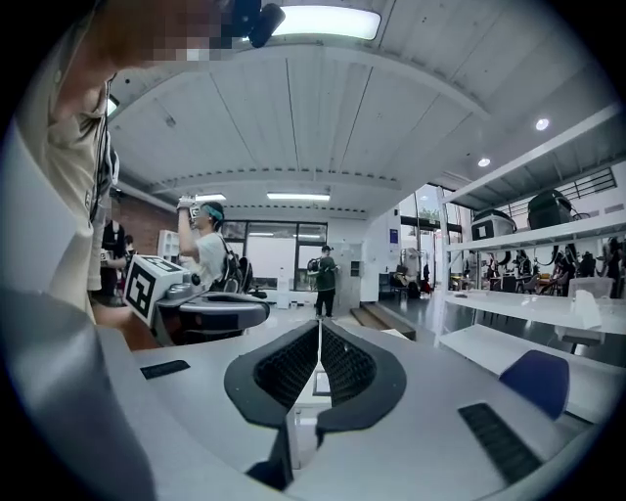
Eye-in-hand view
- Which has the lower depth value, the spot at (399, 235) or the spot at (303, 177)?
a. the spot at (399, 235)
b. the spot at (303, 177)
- b
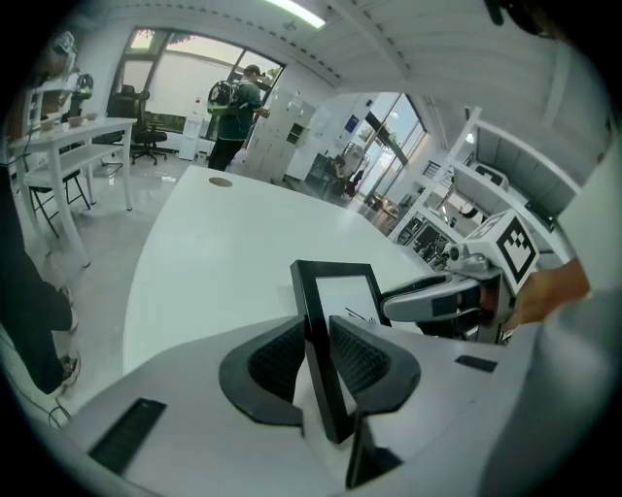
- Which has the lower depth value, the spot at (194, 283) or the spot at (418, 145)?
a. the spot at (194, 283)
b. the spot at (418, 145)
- a
